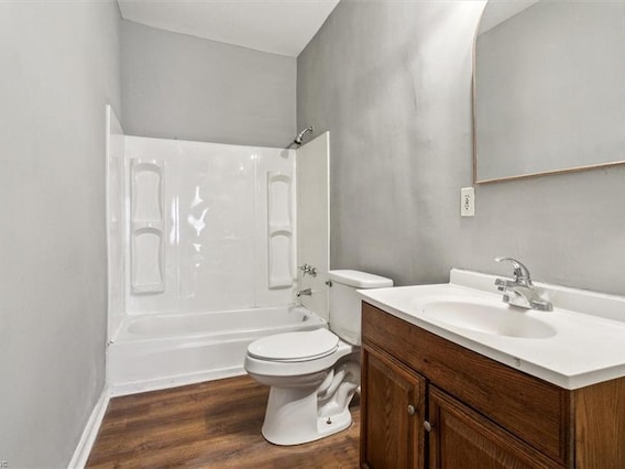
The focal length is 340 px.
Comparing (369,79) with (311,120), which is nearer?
(369,79)

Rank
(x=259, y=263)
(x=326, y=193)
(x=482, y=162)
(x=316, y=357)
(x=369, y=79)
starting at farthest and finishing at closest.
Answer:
(x=259, y=263) → (x=326, y=193) → (x=369, y=79) → (x=316, y=357) → (x=482, y=162)

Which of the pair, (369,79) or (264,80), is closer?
(369,79)

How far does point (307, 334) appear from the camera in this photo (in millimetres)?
1932

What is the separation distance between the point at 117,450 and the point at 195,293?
1.49 m

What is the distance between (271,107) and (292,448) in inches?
115

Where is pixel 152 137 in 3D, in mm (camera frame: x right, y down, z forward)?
(-1398, -853, 2986)

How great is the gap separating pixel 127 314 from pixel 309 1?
285cm

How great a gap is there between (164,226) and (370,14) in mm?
2269

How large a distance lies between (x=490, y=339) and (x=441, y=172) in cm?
97

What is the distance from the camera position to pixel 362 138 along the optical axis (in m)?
2.20

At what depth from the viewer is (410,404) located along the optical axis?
3.43 feet

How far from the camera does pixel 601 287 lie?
0.97 meters

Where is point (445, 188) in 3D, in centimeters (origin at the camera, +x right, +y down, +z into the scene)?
(62, -21, 156)

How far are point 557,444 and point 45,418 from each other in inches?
58.4

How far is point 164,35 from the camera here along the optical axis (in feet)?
9.86

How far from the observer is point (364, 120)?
2.18 metres

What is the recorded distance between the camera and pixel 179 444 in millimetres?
1683

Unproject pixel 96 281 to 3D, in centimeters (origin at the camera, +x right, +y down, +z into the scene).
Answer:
(-121, 26, 193)

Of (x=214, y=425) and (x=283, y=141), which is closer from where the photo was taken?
(x=214, y=425)

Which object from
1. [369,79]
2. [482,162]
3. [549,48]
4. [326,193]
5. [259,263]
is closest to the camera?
[549,48]

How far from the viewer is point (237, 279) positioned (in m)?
3.17

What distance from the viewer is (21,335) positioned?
0.99 meters
